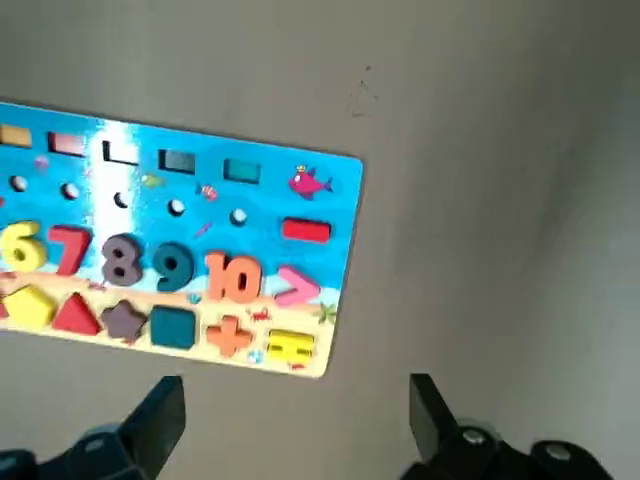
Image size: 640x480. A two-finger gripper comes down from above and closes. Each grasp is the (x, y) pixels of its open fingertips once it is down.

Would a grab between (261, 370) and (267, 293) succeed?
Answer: No

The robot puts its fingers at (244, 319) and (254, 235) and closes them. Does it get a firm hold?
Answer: Yes

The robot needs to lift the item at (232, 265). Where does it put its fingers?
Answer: [[233, 238], [235, 311]]

